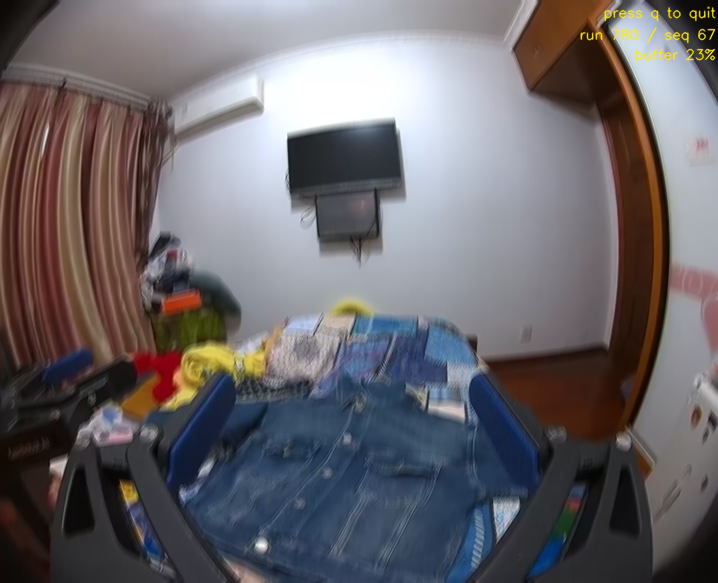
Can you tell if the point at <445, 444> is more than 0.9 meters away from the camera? no
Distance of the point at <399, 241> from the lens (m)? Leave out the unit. 1.72
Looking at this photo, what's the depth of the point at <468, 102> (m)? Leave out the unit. 1.43
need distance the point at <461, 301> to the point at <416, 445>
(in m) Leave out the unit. 1.41
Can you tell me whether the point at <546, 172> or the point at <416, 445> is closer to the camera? point at <416, 445>
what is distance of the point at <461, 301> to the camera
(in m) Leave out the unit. 1.72
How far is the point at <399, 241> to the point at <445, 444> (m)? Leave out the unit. 1.41
